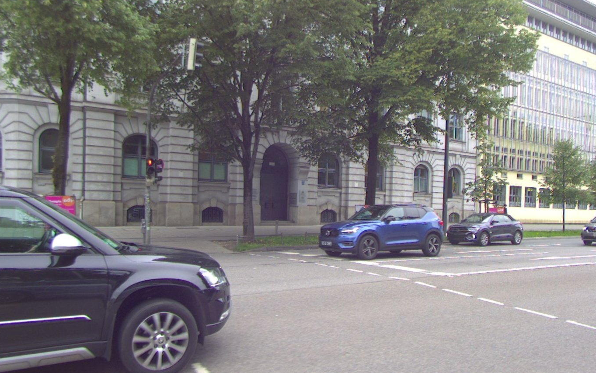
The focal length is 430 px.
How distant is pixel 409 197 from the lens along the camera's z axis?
34.9 metres

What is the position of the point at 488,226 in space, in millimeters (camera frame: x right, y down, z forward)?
(8981, 1840, 20348)

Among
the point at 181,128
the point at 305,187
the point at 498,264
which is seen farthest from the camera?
the point at 305,187

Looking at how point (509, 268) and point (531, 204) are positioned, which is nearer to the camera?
point (509, 268)

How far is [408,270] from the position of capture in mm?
9526

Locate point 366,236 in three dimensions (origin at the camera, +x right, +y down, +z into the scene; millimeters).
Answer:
(1983, 1391, 12478)

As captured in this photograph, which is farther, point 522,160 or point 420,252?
point 522,160

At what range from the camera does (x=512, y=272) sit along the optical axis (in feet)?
31.3

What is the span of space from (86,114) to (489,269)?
66.4 ft

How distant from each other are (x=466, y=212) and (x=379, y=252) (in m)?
28.5

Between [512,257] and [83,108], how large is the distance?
20466mm

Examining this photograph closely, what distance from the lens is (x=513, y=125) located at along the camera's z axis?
138 ft

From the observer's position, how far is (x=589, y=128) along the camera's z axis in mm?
49126

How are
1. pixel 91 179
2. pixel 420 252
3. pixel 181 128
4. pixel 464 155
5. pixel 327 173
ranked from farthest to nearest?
pixel 464 155
pixel 327 173
pixel 181 128
pixel 91 179
pixel 420 252

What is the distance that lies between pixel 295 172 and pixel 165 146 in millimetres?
8512

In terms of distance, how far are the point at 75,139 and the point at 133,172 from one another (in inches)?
130

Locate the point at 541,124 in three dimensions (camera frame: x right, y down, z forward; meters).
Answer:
(24.89, -6.07, 44.88)

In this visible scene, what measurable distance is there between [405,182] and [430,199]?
128 inches

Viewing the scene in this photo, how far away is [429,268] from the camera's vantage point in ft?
33.0

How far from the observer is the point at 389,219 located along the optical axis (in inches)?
513

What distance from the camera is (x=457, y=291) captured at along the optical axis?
7.30 metres

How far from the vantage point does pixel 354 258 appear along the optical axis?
1210cm

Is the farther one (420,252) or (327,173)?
(327,173)
